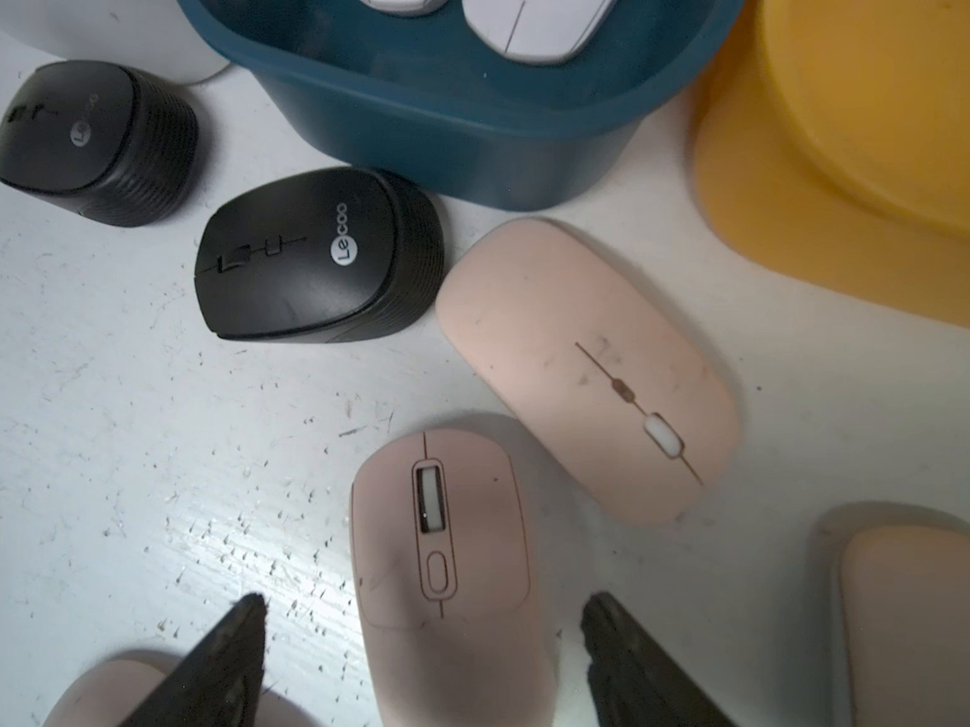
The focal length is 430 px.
**Does the end effector have to travel left to line up with the black mouse seen at (318,263)?**
Yep.

**how do i move the hand so it points straight at the yellow bin seen at (919,216), left/right and up/down
Use centimetres. Just the number. Count right and up as positive.**
+10.7, +7.5

**What is the distance that the fingertips are from the blue bin seen at (394,93)? Use centimetres. Just the number.**
11.9

**Self-check: in my camera frame, up or down to aim at the black mouse seen at (318,263)?**
up

**Compute the depth of the black mouse seen at (318,263) in camera coordinates. Use centimetres. Just the number.**
14.6

